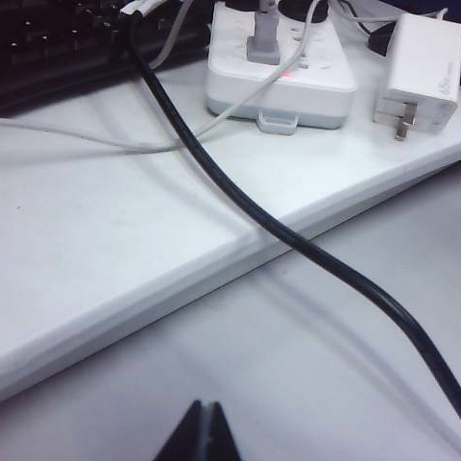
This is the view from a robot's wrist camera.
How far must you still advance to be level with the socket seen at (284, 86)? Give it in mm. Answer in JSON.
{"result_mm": 199}

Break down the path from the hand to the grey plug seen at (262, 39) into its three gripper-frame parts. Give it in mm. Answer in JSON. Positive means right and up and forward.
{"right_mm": 15, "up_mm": 53, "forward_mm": 217}

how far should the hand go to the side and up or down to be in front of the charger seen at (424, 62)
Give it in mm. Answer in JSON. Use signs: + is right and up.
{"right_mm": 115, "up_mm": 39}

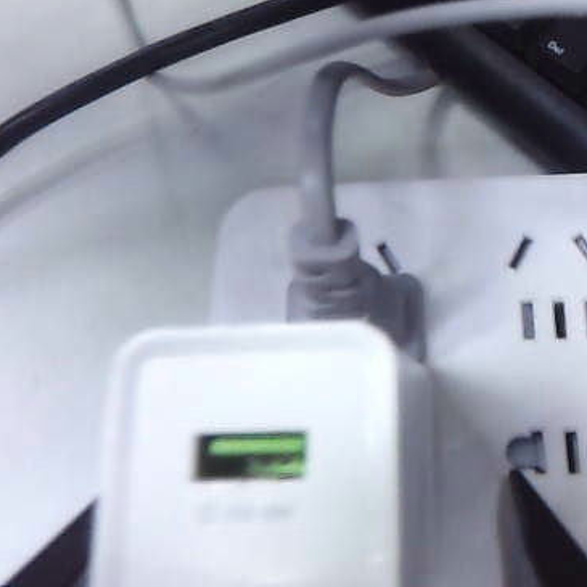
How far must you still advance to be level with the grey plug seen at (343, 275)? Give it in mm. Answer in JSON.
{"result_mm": 32}

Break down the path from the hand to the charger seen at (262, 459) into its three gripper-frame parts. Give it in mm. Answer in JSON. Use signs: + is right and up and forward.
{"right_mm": -5, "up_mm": 18, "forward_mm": -11}

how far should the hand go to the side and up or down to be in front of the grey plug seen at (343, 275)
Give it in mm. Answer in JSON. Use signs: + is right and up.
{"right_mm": 0, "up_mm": 9}

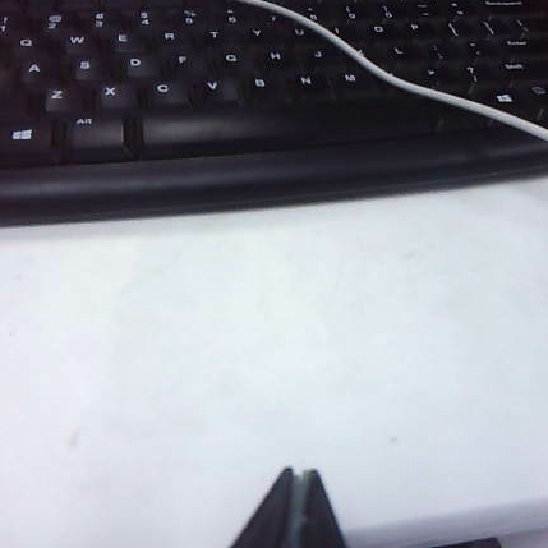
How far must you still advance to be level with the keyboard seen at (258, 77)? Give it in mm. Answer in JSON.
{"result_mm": 176}

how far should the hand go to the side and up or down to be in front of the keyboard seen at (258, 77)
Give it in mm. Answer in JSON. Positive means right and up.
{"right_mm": -33, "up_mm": 23}

